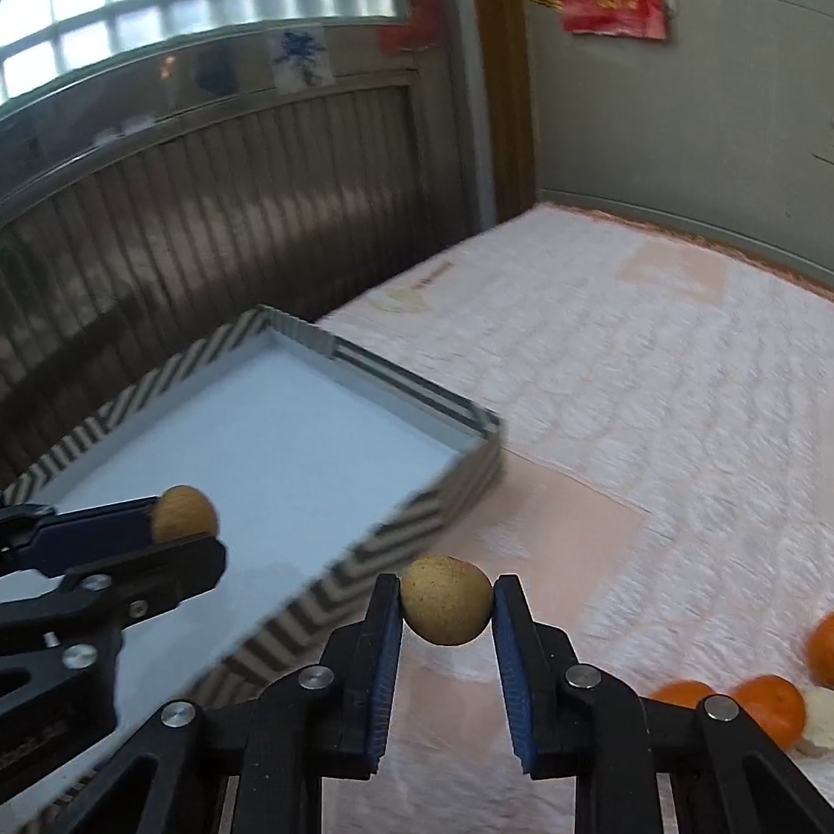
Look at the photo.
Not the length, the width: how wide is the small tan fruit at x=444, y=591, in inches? It's about 0.9 inches across.
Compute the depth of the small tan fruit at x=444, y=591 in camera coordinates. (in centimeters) I'd say 11.2 centimeters.
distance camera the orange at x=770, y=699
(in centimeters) I'd say 11.1 centimeters.
